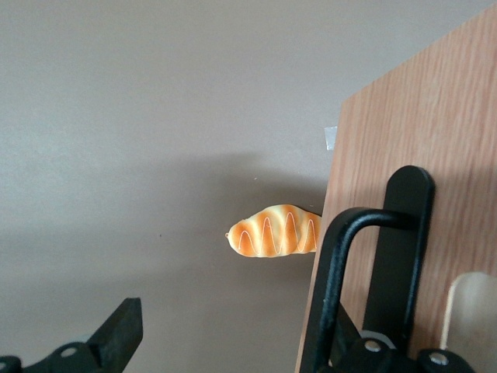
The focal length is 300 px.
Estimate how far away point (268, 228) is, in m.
0.353
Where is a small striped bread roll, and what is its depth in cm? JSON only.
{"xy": [283, 229], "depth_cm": 35.3}
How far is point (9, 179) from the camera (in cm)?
34.3
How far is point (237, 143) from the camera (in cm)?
38.1
